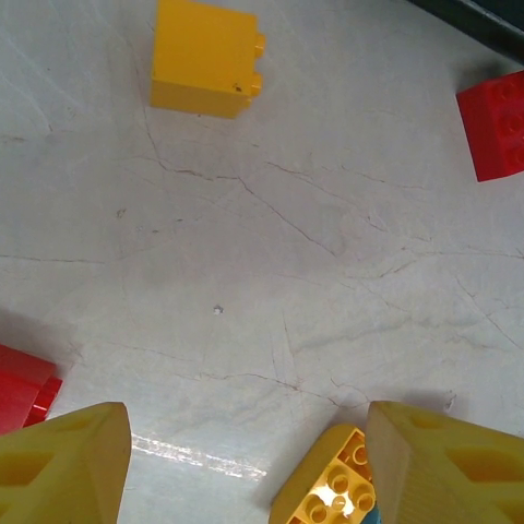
Give the sideways direction in the photo in which the yellow lego at (332,492) must be moved to align with the gripper.

Left

Does the gripper undershoot the yellow lego at (332,492) with its fingertips when it advances 40 millimeters in its pointing direction? (yes/no)

Yes

The gripper should line up with the yellow lego at (332,492). Does that mean moving down or up in the image?

Down

